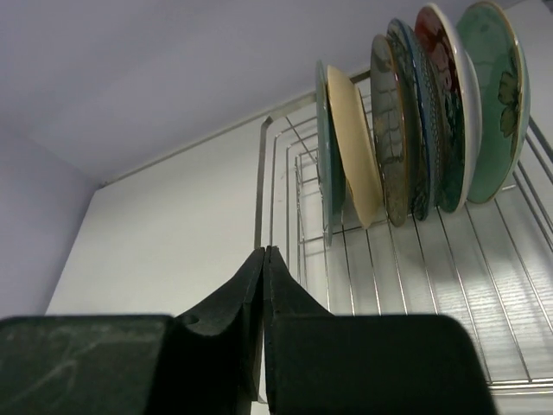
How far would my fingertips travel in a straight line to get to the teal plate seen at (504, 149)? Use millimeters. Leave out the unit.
236

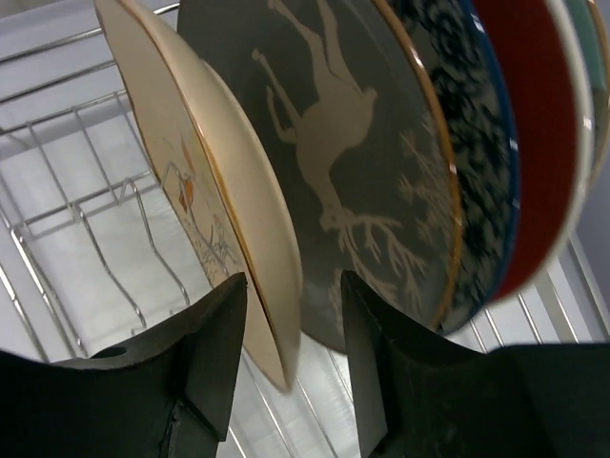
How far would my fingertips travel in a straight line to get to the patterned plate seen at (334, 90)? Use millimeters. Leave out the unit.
78

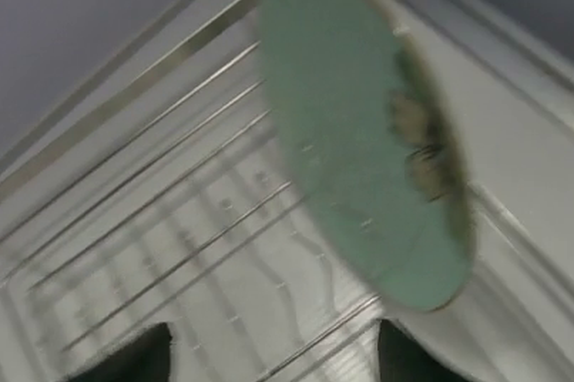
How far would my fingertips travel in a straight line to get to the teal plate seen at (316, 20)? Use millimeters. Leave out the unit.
194

